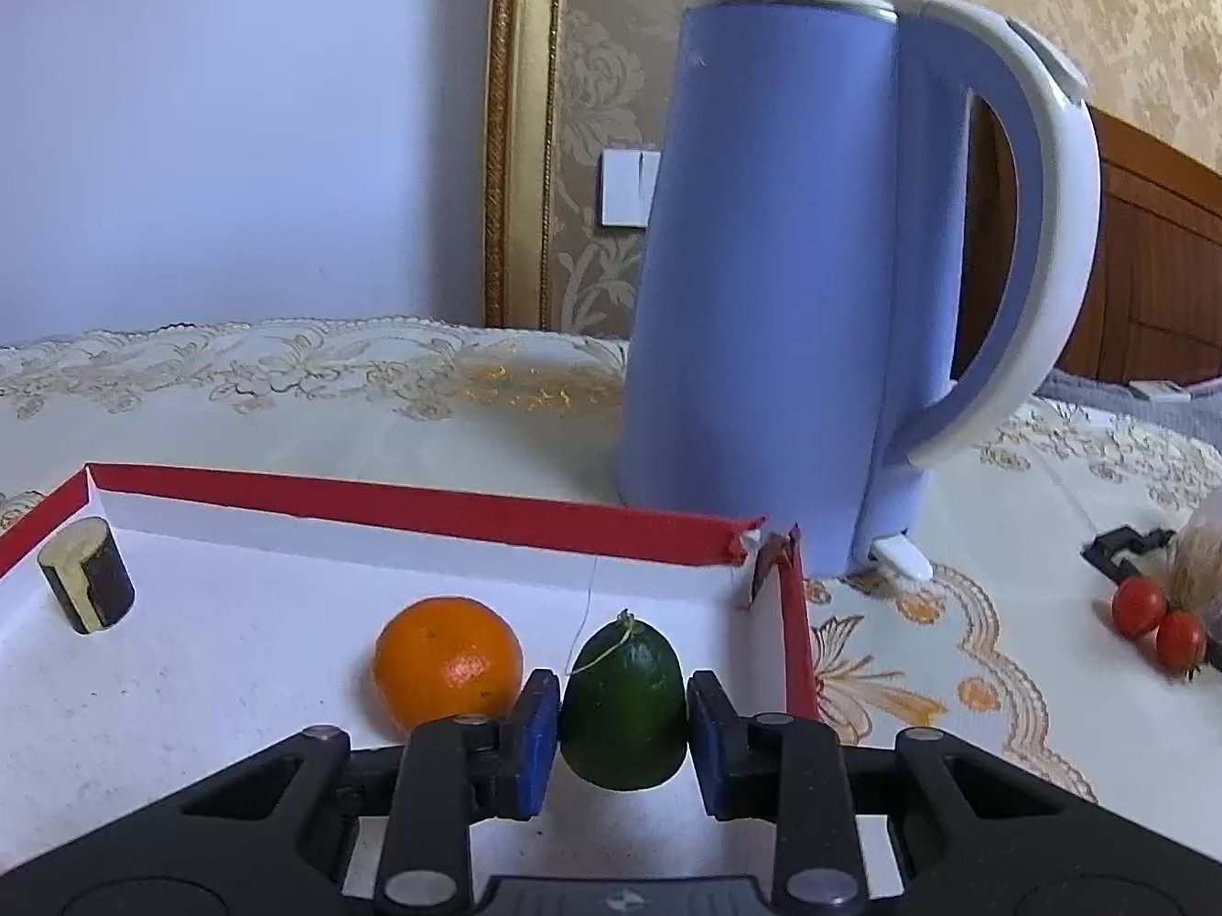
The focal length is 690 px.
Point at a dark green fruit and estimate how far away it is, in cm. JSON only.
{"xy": [622, 716], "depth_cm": 12.5}
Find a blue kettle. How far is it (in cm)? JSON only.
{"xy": [791, 390], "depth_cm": 24.2}
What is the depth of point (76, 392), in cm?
41.8
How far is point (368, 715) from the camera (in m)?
0.199
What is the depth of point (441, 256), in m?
0.814
